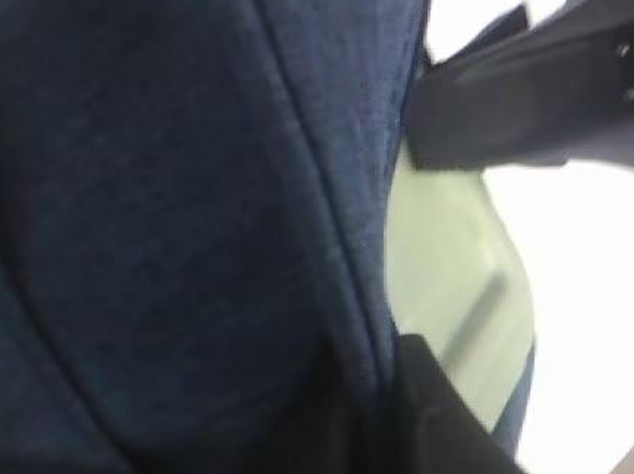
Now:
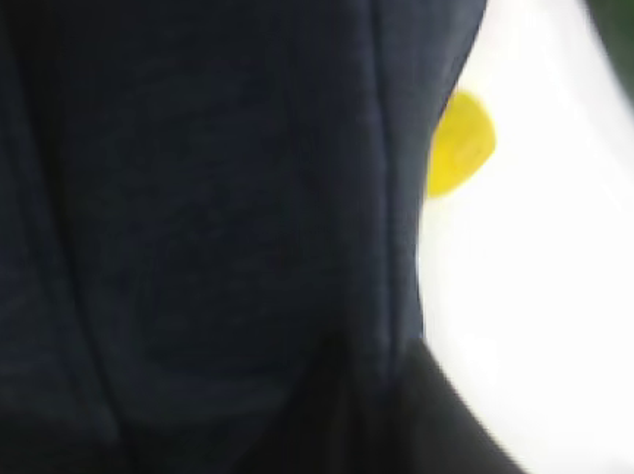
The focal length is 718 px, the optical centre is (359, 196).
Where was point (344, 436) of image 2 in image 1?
on the gripper
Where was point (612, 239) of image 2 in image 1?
[525, 238]
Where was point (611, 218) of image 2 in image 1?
[520, 219]
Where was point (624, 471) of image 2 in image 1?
[578, 463]
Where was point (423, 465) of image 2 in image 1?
on the gripper
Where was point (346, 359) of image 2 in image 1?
on the gripper
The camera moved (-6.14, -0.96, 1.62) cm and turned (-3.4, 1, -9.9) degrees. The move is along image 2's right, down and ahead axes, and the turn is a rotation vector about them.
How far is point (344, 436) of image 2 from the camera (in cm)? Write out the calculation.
In image 1: it moves with the camera, so can't triangulate
Estimated depth ≈ 8.7 cm
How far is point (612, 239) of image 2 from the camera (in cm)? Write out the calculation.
In image 1: (525, 238)
Lens distortion: small
Without the rotation = (525, 238) rotated by (3.4, -1, 9.9) degrees = (506, 222)
Shift in x = 506 − 612 = -106 px
Pixels from centre = 506 − 359 = 147 px
Depth = (focal length × move right − pixels from centre × move ahead) / shift = (718 × (-6.14) − 147 × 1.62) / (-106) = (-4408.52 − 238.14) / (-106) = -4646.66 / (-106) = 43.8 cm
